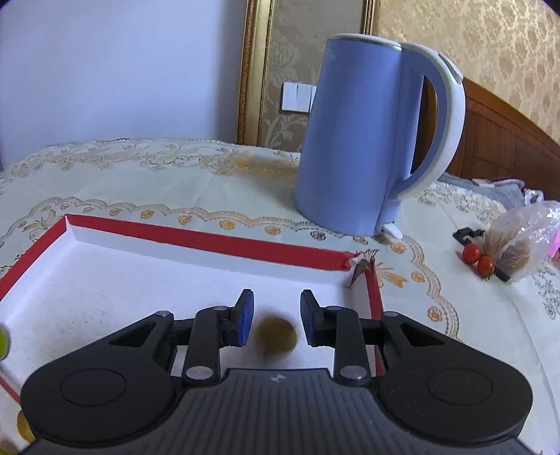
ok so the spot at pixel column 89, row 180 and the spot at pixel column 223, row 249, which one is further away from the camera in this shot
The spot at pixel column 89, row 180.

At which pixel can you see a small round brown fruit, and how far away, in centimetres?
column 277, row 334, 18 centimetres

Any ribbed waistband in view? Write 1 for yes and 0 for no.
0

